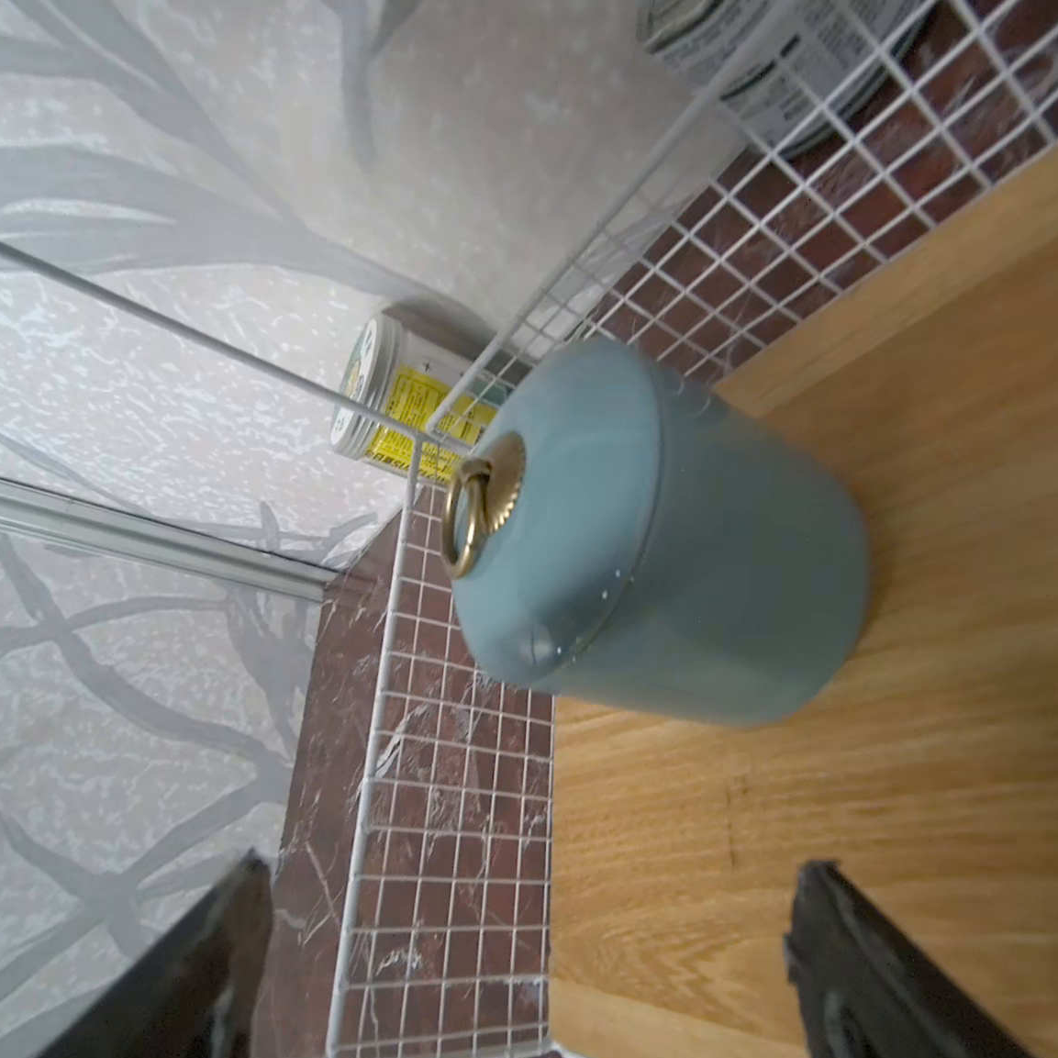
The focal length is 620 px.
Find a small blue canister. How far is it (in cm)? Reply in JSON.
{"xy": [653, 545], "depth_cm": 11.5}
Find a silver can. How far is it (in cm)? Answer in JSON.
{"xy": [696, 14], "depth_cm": 19.1}
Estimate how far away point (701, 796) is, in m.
0.18
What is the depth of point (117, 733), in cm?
55.8
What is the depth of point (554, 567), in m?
0.12
